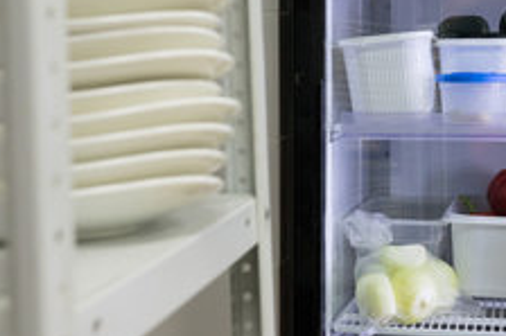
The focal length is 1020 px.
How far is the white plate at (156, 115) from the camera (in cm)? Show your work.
Edge pixels: (72, 124), (240, 107)
True size ≈ 12.5 cm
Size in pixels = √((240 - 72)² + (124 - 107)²) = 169 px
Depth = focal length · true size / size in pixels = 1020 · 12.5 / 169 = 75.4 cm
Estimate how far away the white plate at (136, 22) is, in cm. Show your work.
Edge pixels: (68, 23), (223, 19)
True size ≈ 11.6 cm
Size in pixels = √((223 - 68)² + (23 - 19)²) = 155 px
Depth = focal length · true size / size in pixels = 1020 · 11.6 / 155 = 76.3 cm
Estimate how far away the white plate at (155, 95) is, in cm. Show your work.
Edge pixels: (70, 104), (218, 82)
True size ≈ 11.0 cm
Size in pixels = √((218 - 70)² + (104 - 82)²) = 150 px
Depth = focal length · true size / size in pixels = 1020 · 11.0 / 150 = 74.8 cm
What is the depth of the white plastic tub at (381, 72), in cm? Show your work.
Edge pixels: (344, 72), (435, 72)
True size ≈ 16.9 cm
Size in pixels = 435 - 344 = 91 px
Depth = focal length · true size / size in pixels = 1020 · 16.9 / 91 = 189.4 cm
